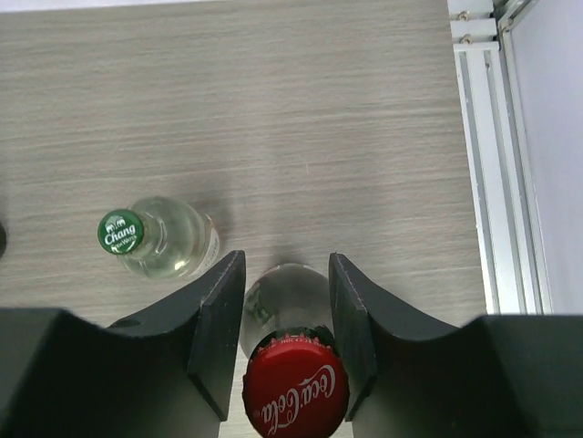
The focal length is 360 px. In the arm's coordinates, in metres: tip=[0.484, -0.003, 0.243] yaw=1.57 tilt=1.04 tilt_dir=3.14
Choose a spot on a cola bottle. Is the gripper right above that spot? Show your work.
Cola bottle: pixel (293, 398)
Where the gripper would land: (288, 271)
Gap right in the image ≈ 0.002 m
Gap up in the image ≈ -0.037 m
Image right, in the arm's axes = (cos(yaw), sin(yaw)) = (cos(1.57), sin(1.57)) = (0.001, 1.000)
Image up, in the arm's axes = (-sin(yaw), cos(yaw)) = (-1.000, 0.001)
Move = gap right × image right + gap up × image up = 0.002 × (0.001, 1.000) + (-0.037) × (-1.000, 0.001) = (0.037, 0.002) m
New position = tip + move = (0.484, -0.003) + (0.037, 0.002) = (0.521, -0.001) m
Distance to move = √(0.037² + 0.002²) = 0.037 m
Lined up (within 0.02 m)? 0.037 ≥ 0.02, so no
